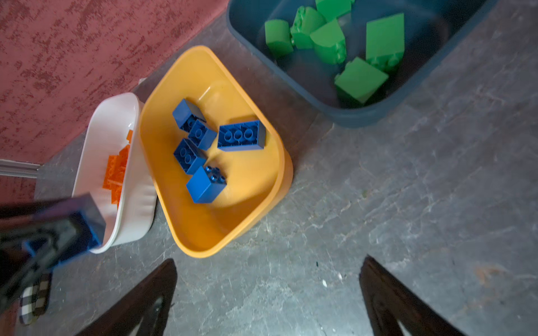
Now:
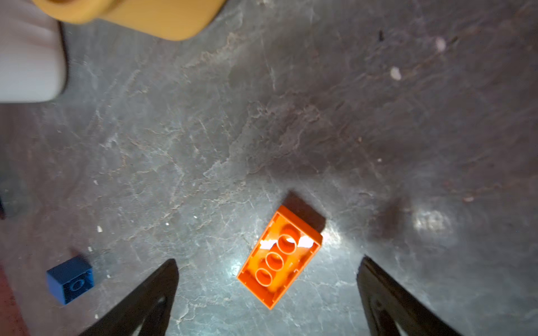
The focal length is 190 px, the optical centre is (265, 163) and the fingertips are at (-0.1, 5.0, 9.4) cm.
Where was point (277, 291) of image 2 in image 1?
out of view
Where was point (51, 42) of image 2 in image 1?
[150, 212]
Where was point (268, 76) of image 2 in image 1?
[268, 265]
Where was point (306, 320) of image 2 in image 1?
out of view
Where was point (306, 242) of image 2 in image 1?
out of view
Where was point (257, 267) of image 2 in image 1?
out of view
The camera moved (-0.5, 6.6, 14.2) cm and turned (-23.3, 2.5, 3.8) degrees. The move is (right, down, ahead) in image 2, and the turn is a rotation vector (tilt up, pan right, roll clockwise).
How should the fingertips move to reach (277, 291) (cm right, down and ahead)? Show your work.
Same point in image 1: out of view, so can't triangulate
Depth by eye ~ 13.0 cm
Right of the camera ~ 0.8 cm
Down from the camera ~ 8.3 cm
Offset = (right, down, depth) - fingertips = (0.8, 8.3, 13.0) - (-0.1, 5.0, 9.4) = (0.9, 3.3, 3.6) cm
Between the fingers? no
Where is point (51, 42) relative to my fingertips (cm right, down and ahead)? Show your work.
Same point in image 1: (150, 212)
Lens distortion: small, but non-square pixels can throw off triangulation
Depth by eye ~ 17.8 cm
Right of the camera ~ -20.2 cm
Down from the camera ~ -10.7 cm
Offset = (right, down, depth) - fingertips = (-20.2, -10.7, 17.8) - (-0.1, 5.0, 9.4) = (-20.1, -15.7, 8.4) cm
Between the fingers? no
